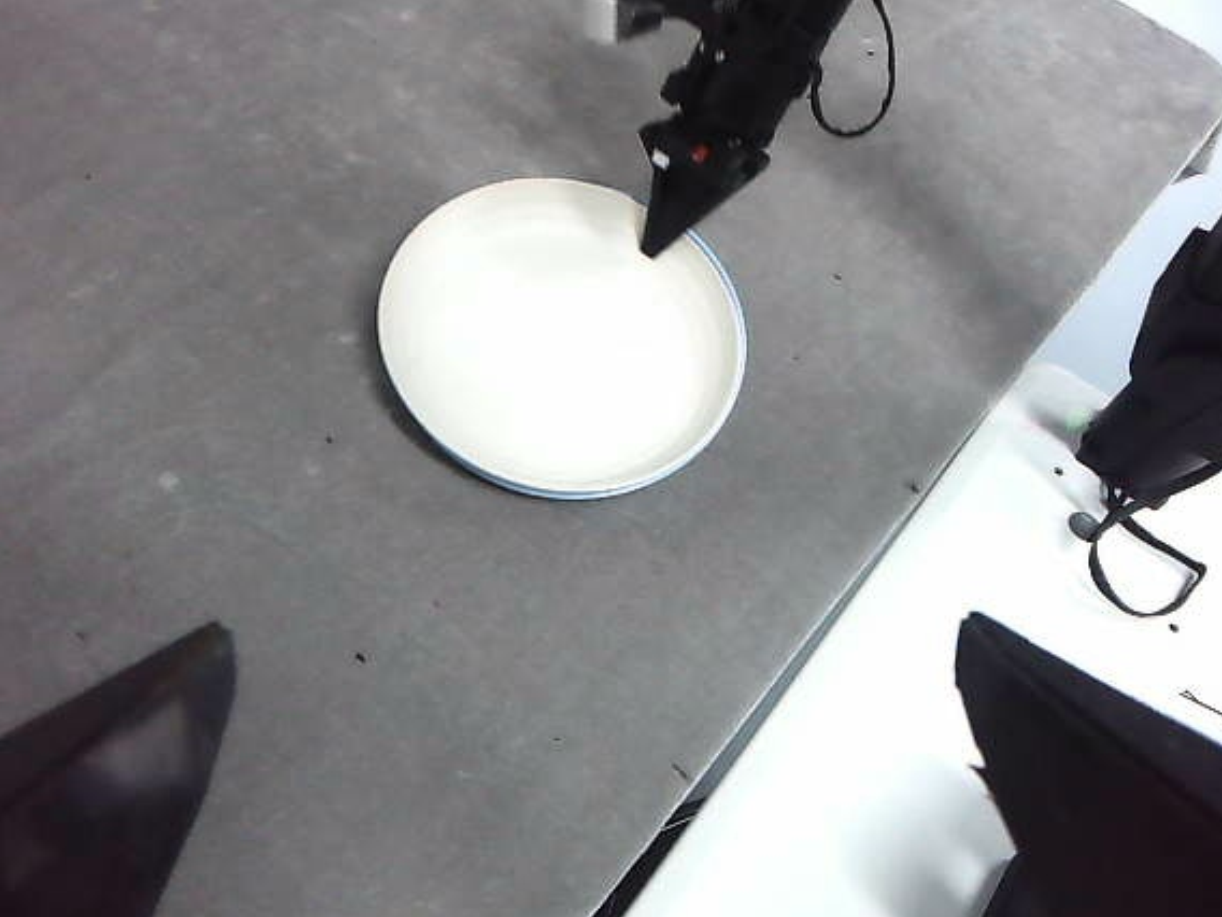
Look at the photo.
[request] Before I do anything, I need to know how wide the white plate located at <571, 364> is.
[reply] 212 millimeters
[request] Give the depth of the white plate located at <571, 364> relative to the camera.
[reply] 568 millimeters
